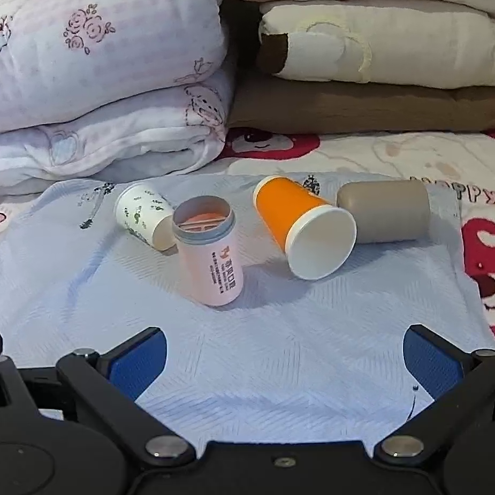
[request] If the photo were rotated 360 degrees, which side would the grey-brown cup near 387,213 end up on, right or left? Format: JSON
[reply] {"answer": "right"}
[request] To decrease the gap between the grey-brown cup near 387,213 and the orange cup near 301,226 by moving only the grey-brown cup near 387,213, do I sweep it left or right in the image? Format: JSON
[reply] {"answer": "left"}
